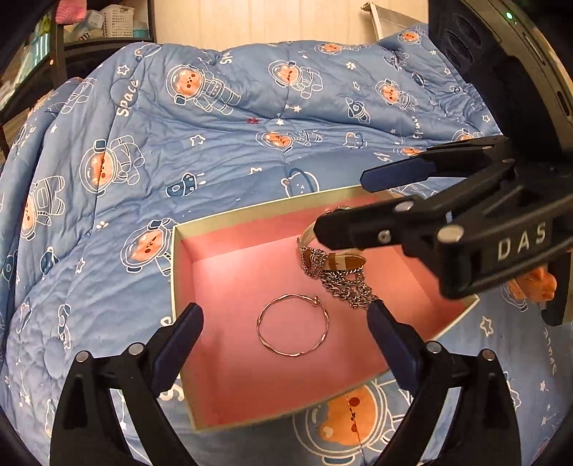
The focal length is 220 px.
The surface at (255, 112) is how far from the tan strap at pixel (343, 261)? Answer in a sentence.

It comes to 0.322 m.

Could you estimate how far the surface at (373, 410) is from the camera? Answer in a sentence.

That's 0.108 m.

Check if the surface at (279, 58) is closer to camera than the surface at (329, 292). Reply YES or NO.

NO.

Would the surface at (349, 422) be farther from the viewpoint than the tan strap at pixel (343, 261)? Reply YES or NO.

NO.

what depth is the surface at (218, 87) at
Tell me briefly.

Maybe 0.290 m.

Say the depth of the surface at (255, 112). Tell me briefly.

About 0.345 m from the camera.

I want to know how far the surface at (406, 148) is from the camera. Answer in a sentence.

That's 0.355 m.

